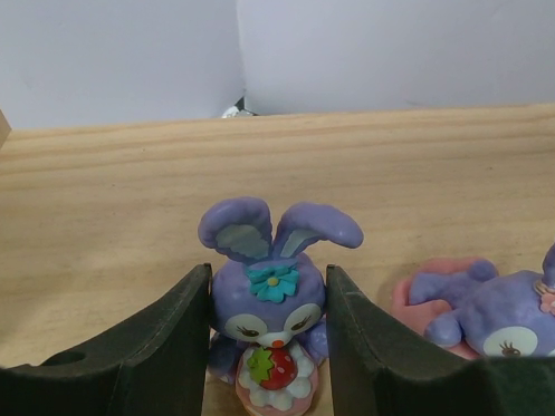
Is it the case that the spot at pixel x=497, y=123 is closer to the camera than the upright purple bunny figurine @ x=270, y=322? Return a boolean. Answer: False
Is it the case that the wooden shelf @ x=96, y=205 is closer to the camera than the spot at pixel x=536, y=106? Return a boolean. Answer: True
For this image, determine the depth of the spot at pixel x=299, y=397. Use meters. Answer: It's about 0.130 m away.
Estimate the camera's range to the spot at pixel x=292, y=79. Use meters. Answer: It's roughly 0.608 m from the lens.
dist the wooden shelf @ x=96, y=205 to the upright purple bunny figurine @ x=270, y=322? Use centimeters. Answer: About 13.5 cm, straight-line.
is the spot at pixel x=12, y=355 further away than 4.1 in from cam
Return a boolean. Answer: True
